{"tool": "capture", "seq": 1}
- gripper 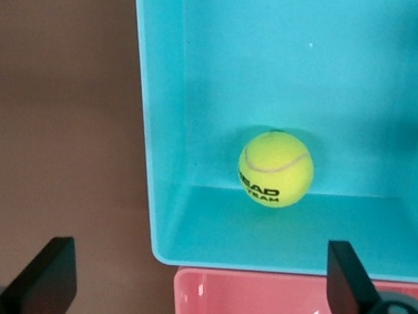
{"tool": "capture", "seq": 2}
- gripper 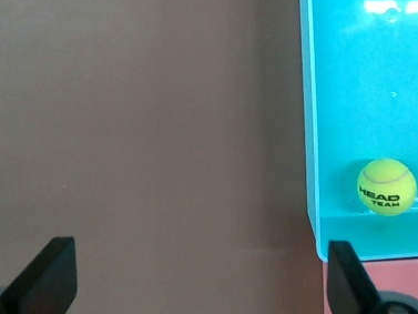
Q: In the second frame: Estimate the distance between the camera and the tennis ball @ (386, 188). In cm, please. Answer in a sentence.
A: The z-distance from the camera to the tennis ball @ (386, 188) is 48.3 centimetres.
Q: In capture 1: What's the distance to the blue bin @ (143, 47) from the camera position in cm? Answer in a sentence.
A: In camera coordinates, the blue bin @ (143, 47) has a depth of 28.7 centimetres.
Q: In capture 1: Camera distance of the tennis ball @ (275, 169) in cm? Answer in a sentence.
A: The distance from the camera to the tennis ball @ (275, 169) is 36.1 centimetres.
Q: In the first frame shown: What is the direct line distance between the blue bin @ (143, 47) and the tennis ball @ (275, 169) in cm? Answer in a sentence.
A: The 3D distance between the blue bin @ (143, 47) and the tennis ball @ (275, 169) comes to 15.3 centimetres.
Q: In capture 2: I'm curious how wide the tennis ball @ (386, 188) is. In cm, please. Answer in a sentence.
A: For the tennis ball @ (386, 188), the width is 6.5 centimetres.
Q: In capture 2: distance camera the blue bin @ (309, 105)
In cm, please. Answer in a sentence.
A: The distance from the camera to the blue bin @ (309, 105) is 45.7 centimetres.
